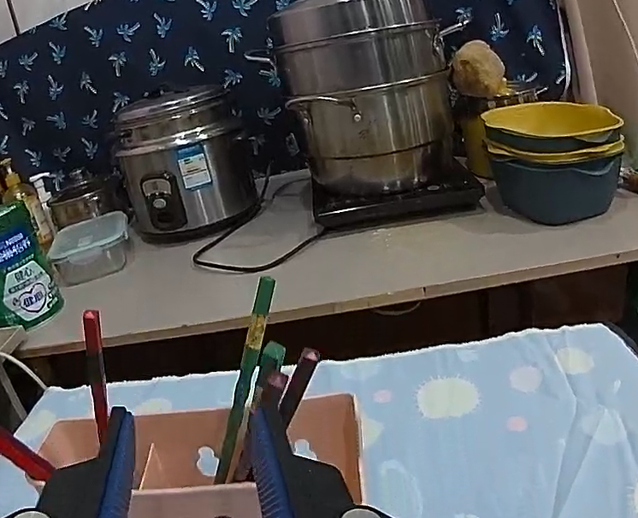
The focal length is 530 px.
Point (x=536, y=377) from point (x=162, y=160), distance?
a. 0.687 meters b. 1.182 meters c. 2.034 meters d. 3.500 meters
a
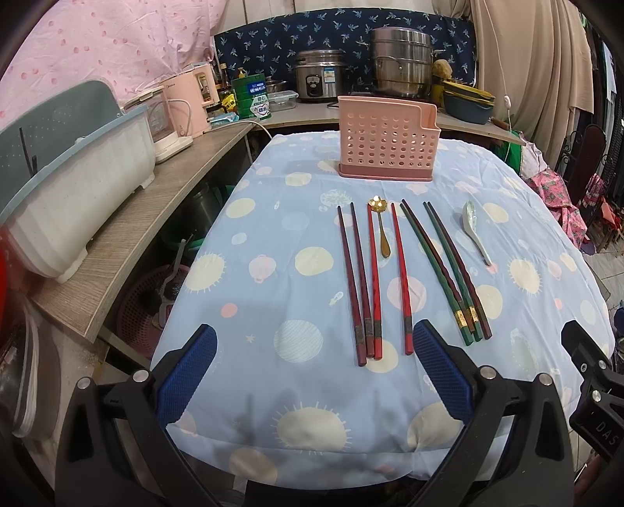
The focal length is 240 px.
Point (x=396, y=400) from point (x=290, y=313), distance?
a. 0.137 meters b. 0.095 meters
a
